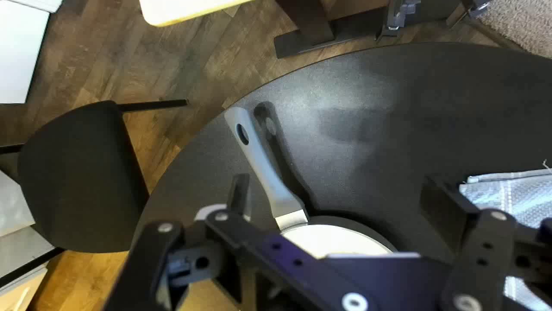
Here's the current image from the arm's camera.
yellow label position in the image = can't see any yellow label
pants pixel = pants not found
the dark table located at [388, 151] distance to camera (cm) = 47.5
